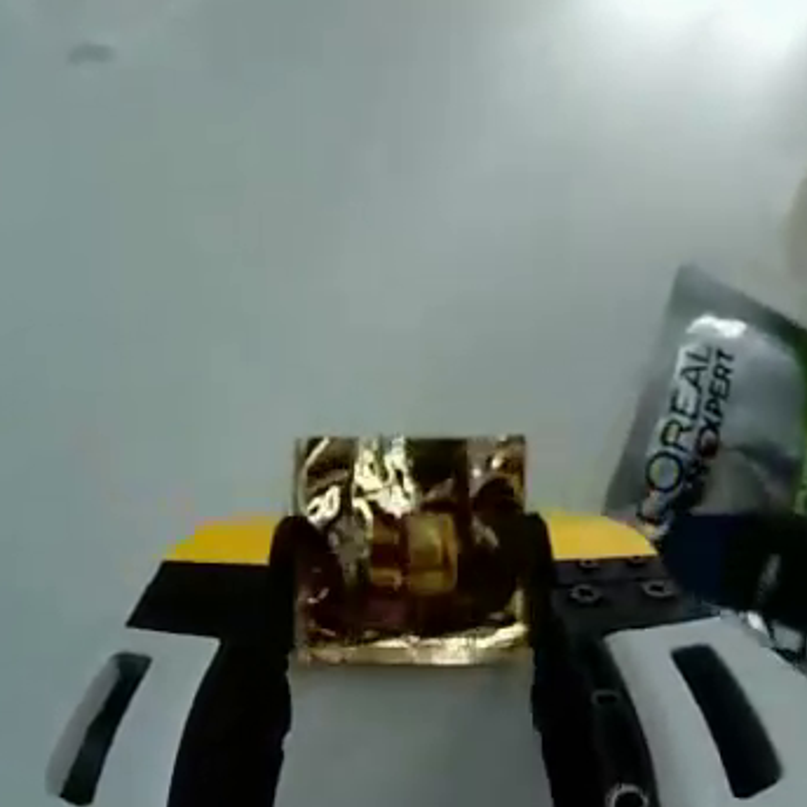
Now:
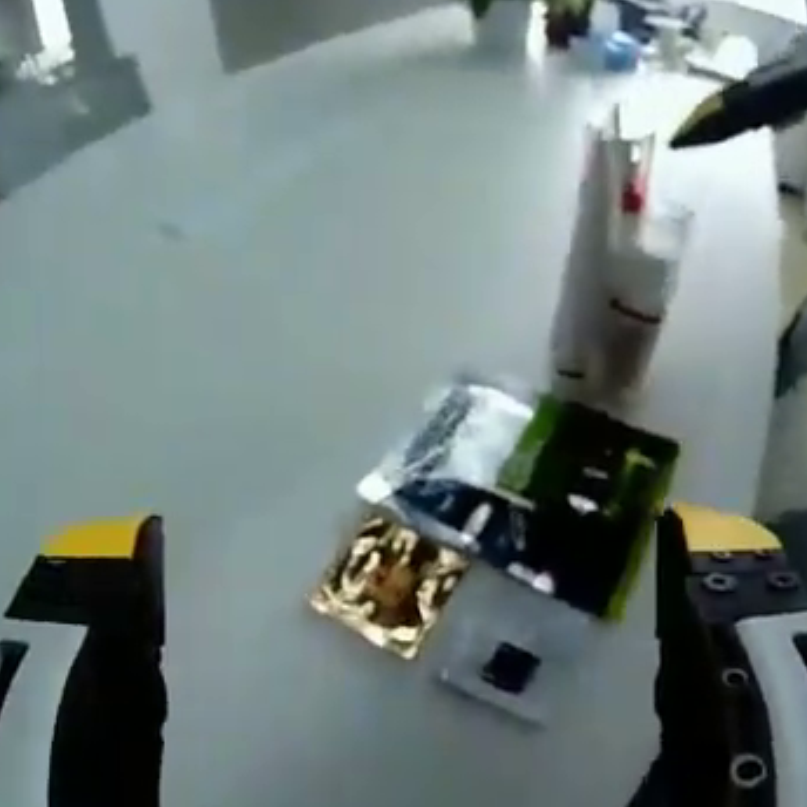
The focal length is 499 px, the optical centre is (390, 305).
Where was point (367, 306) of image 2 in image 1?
[469, 141]
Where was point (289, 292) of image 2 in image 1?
[306, 117]
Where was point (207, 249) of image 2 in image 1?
[147, 66]
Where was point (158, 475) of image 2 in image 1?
[92, 550]
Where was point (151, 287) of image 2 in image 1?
[55, 138]
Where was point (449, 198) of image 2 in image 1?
out of view
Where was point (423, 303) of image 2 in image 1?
[572, 142]
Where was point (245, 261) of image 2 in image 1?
[213, 74]
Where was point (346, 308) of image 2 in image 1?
[429, 144]
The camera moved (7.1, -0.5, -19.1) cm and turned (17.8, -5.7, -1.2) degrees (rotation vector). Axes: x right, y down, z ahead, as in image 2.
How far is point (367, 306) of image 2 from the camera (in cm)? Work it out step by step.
Match in image 1: (469, 141)
Lens distortion: too large to triangulate
Depth: about 39.0 cm
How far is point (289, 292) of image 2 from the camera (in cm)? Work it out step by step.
Match in image 1: (306, 117)
Lens distortion: too large to triangulate
Depth: about 41.6 cm
